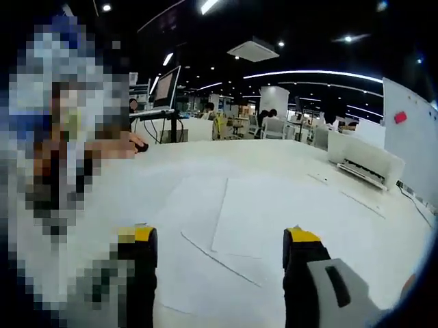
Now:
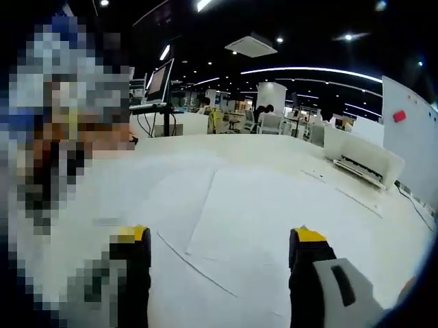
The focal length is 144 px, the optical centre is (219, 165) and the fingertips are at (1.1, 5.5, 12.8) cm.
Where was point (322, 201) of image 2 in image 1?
[327, 203]
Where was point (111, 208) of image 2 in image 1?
[132, 215]
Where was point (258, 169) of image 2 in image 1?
[267, 174]
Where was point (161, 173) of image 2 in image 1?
[172, 180]
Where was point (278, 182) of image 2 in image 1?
[286, 186]
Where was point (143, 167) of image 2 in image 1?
[156, 174]
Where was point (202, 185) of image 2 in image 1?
[214, 191]
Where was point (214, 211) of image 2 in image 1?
[230, 214]
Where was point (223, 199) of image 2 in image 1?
[237, 203]
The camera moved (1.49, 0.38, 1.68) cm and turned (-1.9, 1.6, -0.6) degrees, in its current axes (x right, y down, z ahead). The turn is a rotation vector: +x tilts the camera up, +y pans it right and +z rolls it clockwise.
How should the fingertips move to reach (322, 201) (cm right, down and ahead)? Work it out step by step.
Match in image 1: (327, 203)
Lens distortion: too large to triangulate
Depth ≈ 21.8 cm
Right of the camera ≈ 19.7 cm
Down from the camera ≈ 6.9 cm
Offset = (right, down, depth) - fingertips = (19.7, 6.9, 21.8) - (1.1, 5.5, 12.8) = (18.6, 1.4, 9.0) cm
Between the fingers? no
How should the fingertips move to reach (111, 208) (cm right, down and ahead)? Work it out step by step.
Match in image 1: (132, 215)
Lens distortion: too large to triangulate
Depth ≈ 15.9 cm
Right of the camera ≈ -15.7 cm
Down from the camera ≈ 6.2 cm
Offset = (right, down, depth) - fingertips = (-15.7, 6.2, 15.9) - (1.1, 5.5, 12.8) = (-16.8, 0.7, 3.1) cm
Between the fingers? no
